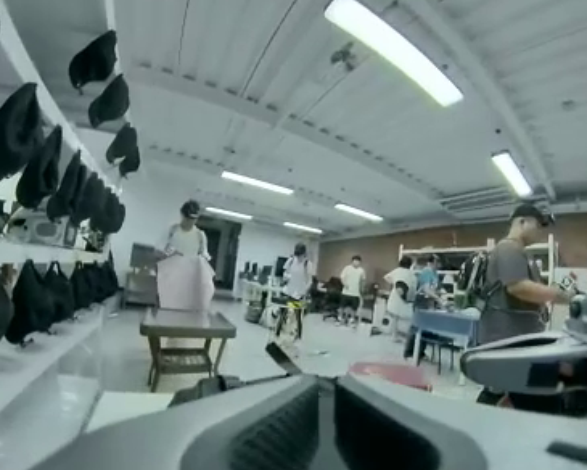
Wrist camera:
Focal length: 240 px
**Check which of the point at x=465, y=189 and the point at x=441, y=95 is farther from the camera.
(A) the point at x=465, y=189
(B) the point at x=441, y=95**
(A) the point at x=465, y=189

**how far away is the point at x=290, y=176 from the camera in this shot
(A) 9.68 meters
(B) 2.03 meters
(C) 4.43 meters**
(C) 4.43 meters

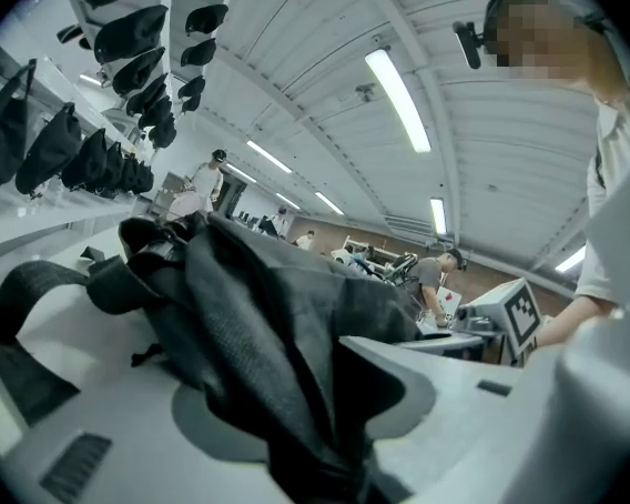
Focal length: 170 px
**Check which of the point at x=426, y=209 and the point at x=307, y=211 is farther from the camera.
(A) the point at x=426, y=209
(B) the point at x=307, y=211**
(B) the point at x=307, y=211

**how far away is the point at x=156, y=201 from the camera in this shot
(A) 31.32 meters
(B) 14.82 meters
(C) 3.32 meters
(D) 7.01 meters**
(C) 3.32 meters

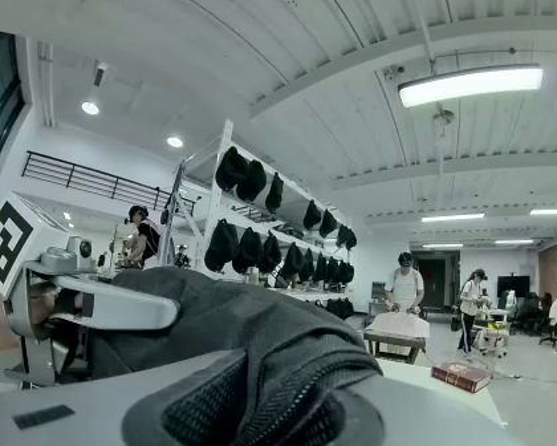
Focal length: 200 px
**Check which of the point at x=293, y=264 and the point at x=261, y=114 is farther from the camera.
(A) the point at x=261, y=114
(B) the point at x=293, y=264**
(A) the point at x=261, y=114

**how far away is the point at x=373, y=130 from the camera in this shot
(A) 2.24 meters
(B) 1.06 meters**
(A) 2.24 meters

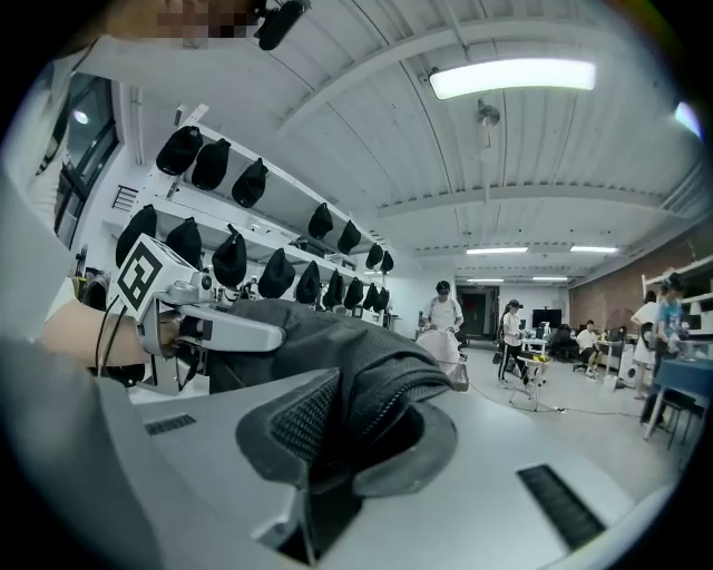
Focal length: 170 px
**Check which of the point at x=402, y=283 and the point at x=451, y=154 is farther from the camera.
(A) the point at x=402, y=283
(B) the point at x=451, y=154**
(A) the point at x=402, y=283

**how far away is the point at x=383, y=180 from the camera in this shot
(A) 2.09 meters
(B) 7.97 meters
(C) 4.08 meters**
(A) 2.09 meters

